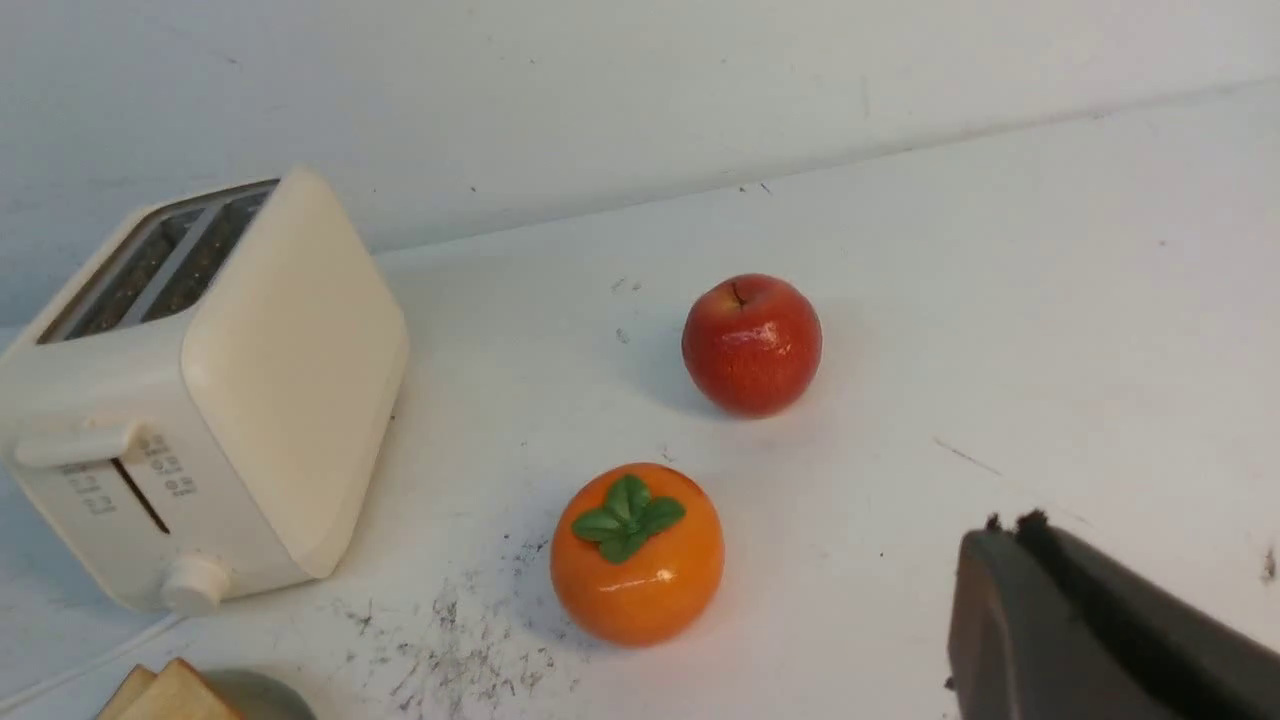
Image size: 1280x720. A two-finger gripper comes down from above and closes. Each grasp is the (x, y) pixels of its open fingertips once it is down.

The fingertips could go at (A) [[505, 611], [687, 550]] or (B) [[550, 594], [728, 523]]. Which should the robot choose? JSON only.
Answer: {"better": "B", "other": "finger_hits_object"}

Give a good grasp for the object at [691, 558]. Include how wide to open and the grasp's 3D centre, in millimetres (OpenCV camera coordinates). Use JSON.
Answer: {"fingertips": [[551, 600], [729, 525]], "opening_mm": 90, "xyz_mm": [-9, 87, 426]}

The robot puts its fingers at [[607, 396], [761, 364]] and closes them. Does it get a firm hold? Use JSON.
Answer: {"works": false, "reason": "finger_hits_object"}

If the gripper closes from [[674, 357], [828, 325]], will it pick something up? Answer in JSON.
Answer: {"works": true}

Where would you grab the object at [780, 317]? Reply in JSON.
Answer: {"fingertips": [[675, 364], [829, 327]]}

